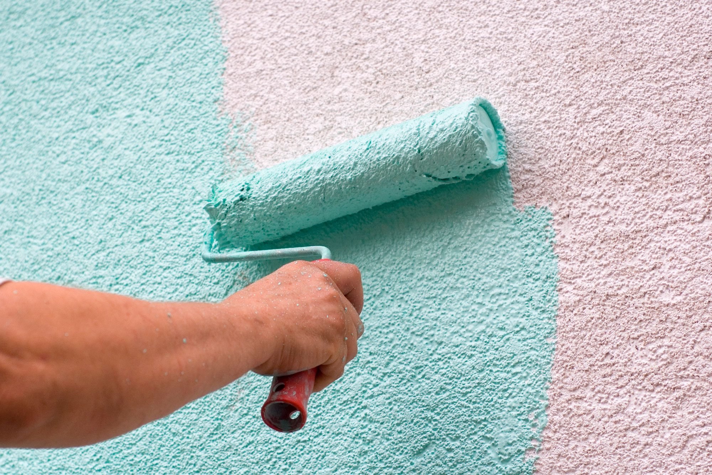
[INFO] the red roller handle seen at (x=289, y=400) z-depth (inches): 22.9
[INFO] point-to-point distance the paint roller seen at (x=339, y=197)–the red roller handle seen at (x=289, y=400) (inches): 9.0
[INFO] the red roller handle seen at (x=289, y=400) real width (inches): 1.0
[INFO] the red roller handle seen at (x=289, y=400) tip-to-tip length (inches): 4.6
